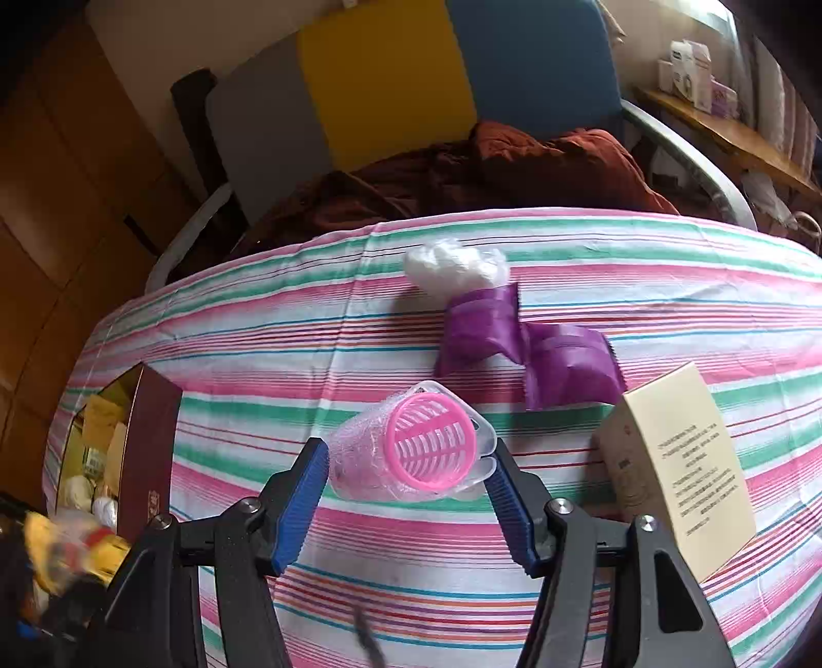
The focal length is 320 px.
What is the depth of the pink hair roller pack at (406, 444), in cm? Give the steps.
Physical size ≈ 3.7 cm
Opposite edges: (386, 398), (430, 500)
Size in pixels = sqrt((430 - 386)^2 + (500 - 398)^2) = 111 px
Distance from the camera = focal length * physical size / size in pixels = 320 * 3.7 / 111 = 10.7 cm
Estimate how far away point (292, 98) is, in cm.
56.6
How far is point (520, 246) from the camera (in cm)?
23.9
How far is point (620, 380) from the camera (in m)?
0.147
